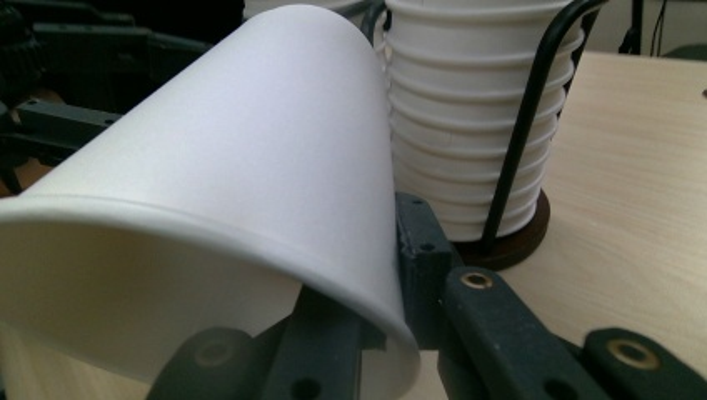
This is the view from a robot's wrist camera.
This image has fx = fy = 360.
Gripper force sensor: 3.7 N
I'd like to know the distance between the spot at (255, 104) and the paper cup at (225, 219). 2.8cm
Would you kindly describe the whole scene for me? A dark gripper is in the foreground with a tilted white paper cup at its fingers. Behind it, a stack of white cups stands in a black wire holder with a dark round base on a light wood-look table. Some dark mechanical-looking parts are visible at the upper left.
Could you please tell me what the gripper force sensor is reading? The gripper force sensor is reading 3.7 N.
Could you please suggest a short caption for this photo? Robot gripper handling a white paper cup
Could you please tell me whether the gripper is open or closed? Closed around an object's rim
